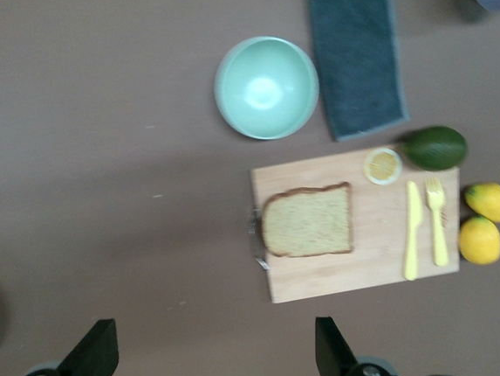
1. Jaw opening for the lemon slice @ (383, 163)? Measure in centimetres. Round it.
6
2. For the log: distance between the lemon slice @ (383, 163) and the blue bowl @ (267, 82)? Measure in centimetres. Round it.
22
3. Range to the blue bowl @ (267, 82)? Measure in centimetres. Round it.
50
